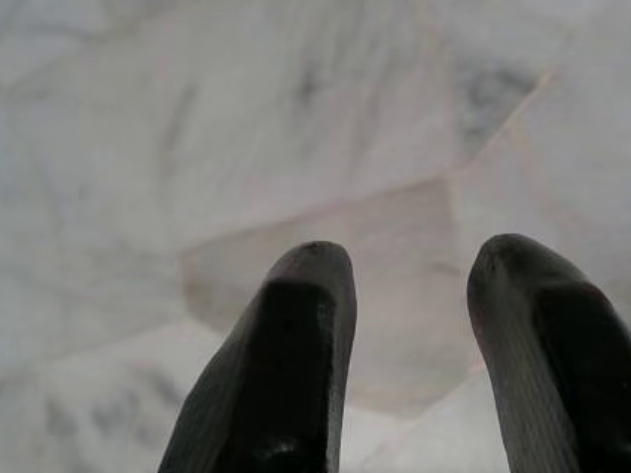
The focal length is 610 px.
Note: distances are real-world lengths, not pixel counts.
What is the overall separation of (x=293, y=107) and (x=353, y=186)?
13.8cm

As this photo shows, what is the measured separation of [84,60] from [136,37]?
85 mm

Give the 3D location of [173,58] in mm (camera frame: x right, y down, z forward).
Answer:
(-195, -246, 851)

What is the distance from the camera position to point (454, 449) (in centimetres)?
67.7

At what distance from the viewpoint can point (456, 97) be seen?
711 millimetres

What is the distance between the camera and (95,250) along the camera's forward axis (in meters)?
0.868

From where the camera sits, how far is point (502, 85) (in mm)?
695

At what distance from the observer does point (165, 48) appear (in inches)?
33.63

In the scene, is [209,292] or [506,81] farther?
[209,292]

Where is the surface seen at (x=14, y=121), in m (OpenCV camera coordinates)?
(-0.434, -0.168, 0.910)

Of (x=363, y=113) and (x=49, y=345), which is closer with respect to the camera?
(x=363, y=113)

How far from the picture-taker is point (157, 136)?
85.1cm

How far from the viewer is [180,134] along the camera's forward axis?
842 mm

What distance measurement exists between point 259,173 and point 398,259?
0.729 feet

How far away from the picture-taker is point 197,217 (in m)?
0.831

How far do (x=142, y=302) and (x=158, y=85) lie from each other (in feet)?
0.984

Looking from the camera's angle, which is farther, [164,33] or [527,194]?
[164,33]

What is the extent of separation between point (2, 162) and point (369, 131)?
54.4cm

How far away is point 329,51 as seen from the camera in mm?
782

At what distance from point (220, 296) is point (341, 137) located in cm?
26.2

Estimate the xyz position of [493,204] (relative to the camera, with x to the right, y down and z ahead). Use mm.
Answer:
(205, -37, 683)
